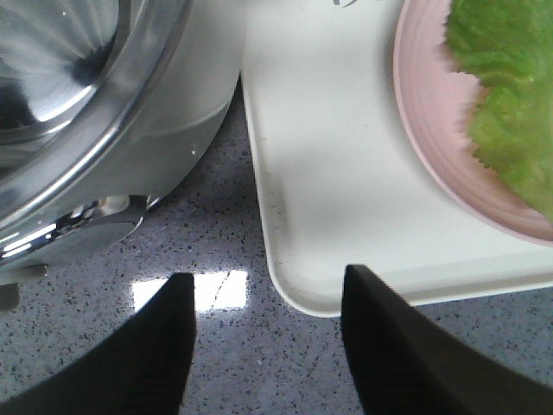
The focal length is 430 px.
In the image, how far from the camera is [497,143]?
23.2 cm

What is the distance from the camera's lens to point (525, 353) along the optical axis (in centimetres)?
24.8

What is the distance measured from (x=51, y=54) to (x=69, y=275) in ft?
0.43

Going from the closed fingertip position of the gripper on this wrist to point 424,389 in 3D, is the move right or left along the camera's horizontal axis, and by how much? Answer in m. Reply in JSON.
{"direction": "right", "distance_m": 0.024}

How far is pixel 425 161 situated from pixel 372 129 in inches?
1.48

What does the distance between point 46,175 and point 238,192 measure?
0.14 meters

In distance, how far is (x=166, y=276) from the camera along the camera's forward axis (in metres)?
0.26

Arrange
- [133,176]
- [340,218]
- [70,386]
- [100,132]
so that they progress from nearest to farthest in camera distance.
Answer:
1. [70,386]
2. [100,132]
3. [133,176]
4. [340,218]

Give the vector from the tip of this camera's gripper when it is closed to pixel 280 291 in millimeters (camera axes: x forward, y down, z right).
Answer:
(122, 29, 8)

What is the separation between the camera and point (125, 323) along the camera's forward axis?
87mm

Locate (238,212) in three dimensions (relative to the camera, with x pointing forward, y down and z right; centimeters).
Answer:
(25.7, 1.4, -1.7)

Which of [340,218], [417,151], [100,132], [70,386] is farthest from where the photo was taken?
[340,218]

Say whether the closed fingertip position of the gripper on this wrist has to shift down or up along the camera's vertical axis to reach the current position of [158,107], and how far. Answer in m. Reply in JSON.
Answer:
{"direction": "up", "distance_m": 0.057}

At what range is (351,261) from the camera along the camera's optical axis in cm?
25.4

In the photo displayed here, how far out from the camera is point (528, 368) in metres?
0.25

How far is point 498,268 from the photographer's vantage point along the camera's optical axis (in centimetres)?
25.0

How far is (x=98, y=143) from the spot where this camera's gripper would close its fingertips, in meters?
0.07

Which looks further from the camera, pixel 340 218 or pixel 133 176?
pixel 340 218

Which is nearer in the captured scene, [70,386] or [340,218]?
[70,386]

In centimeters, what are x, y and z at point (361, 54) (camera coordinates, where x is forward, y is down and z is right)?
(25.7, -8.0, 5.7)

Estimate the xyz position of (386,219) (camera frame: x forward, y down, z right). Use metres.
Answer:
(0.254, 0.018, 0.072)

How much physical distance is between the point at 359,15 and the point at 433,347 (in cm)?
22.5

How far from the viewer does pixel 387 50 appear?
0.841ft

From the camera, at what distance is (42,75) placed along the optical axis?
25.0 centimetres

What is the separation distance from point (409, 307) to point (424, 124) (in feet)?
0.60

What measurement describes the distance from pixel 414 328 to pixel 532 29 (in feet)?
0.72
